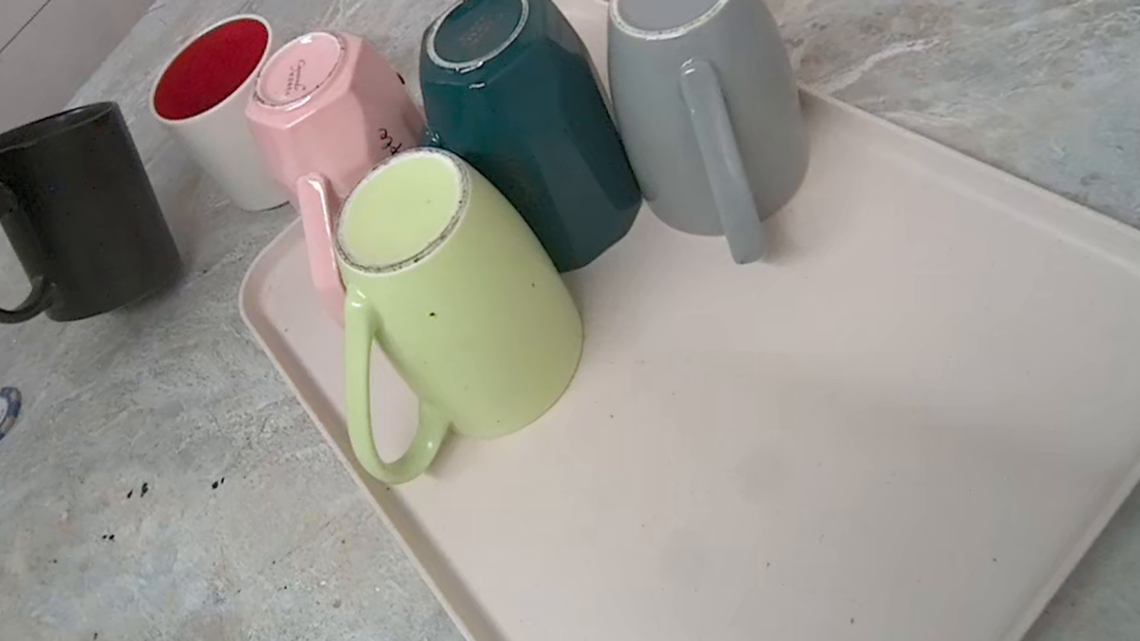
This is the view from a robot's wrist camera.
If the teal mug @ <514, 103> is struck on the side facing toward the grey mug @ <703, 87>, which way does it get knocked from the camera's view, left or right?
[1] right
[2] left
[2]
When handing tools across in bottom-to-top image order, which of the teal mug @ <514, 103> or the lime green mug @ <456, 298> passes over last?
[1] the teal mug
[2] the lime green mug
[1]
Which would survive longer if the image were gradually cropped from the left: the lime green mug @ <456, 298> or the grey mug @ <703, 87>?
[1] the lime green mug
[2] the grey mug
[2]
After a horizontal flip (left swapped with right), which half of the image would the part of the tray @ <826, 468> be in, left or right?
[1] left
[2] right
[1]
